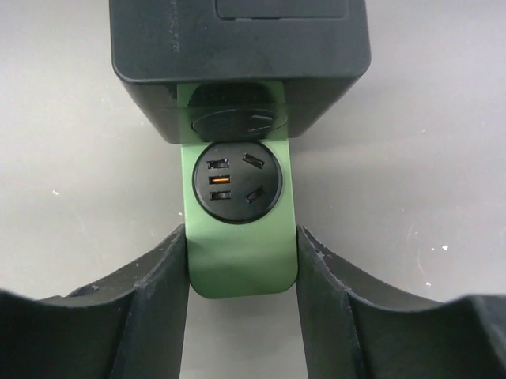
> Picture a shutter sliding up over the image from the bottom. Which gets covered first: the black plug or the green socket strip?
the green socket strip
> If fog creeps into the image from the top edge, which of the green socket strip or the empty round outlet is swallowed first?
the empty round outlet
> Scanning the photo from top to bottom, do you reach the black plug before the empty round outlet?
yes
